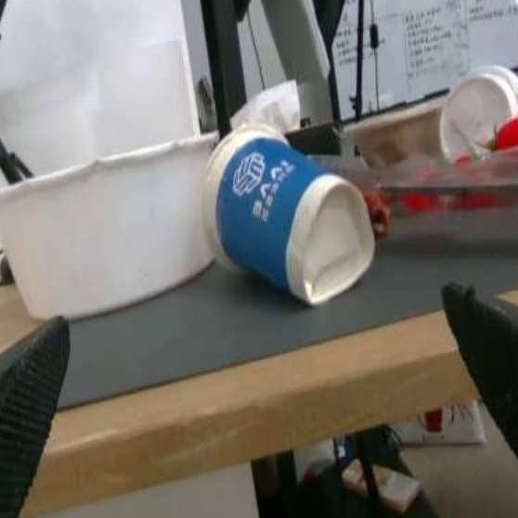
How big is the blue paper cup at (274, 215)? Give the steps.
Actual size ≈ 12.6 cm
Edge pixels: (207, 168), (360, 276)
Size in pixels = sqrt((360 - 207)^2 + (276 - 168)^2) = 187 px
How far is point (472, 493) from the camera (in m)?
1.22
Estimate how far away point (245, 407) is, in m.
0.20
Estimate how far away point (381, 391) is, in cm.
19.7
